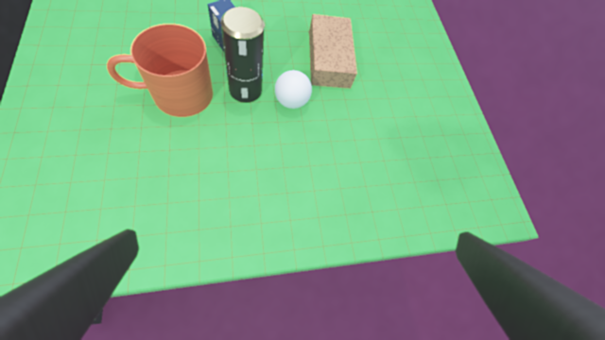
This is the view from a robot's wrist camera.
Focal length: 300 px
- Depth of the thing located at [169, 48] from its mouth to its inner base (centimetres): 8.5
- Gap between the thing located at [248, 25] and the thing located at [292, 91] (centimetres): 2.1
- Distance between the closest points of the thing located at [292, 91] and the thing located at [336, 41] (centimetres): 2.1
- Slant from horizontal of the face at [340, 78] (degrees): 90
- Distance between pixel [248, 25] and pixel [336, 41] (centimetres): 19.5
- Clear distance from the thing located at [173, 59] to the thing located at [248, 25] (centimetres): 2.3
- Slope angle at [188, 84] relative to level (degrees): 90
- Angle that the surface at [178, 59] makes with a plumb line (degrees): 1
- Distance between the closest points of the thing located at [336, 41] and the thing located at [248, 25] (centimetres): 8.4
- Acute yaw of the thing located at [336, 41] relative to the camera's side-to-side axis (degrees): 89
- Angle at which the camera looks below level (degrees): 64
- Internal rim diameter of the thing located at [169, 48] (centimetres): 8.8
